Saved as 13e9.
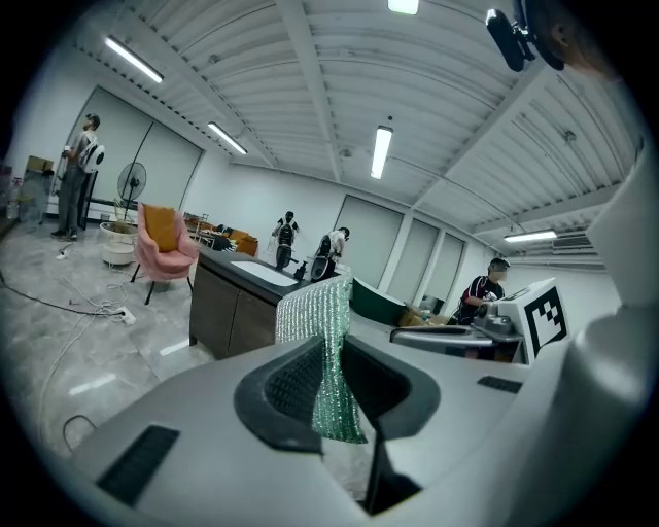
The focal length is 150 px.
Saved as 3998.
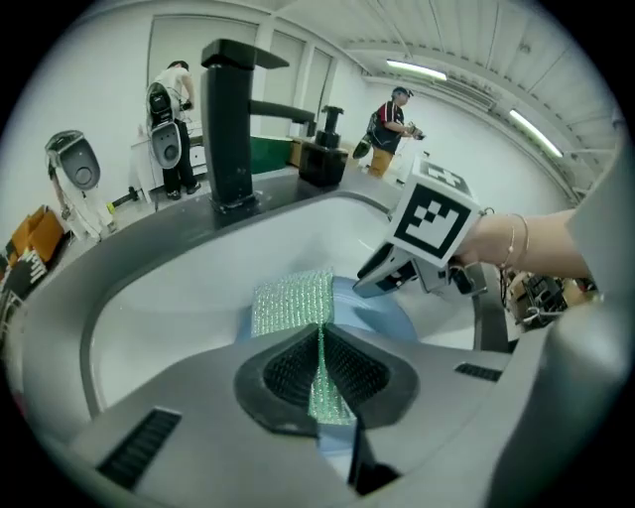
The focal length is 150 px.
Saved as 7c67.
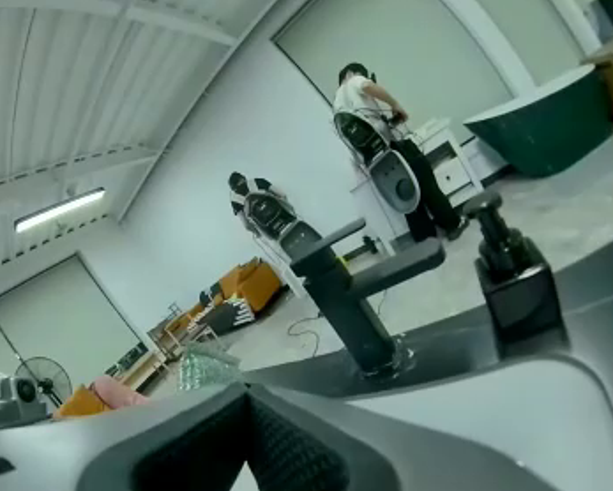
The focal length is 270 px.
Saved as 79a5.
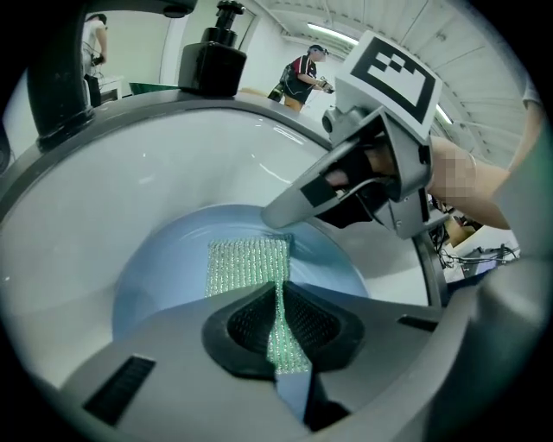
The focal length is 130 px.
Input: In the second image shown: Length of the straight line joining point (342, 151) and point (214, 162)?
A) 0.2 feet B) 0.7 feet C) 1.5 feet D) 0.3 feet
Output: B
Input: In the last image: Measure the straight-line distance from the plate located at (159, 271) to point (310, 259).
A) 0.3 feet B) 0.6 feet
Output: B
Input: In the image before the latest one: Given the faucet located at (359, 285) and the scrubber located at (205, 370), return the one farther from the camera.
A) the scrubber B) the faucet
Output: B
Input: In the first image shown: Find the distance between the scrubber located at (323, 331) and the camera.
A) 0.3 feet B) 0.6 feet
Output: A
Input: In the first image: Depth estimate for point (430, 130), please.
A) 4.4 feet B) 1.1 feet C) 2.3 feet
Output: A
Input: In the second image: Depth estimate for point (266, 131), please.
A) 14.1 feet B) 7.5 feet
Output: B
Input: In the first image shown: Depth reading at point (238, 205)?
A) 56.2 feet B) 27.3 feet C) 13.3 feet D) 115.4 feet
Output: C
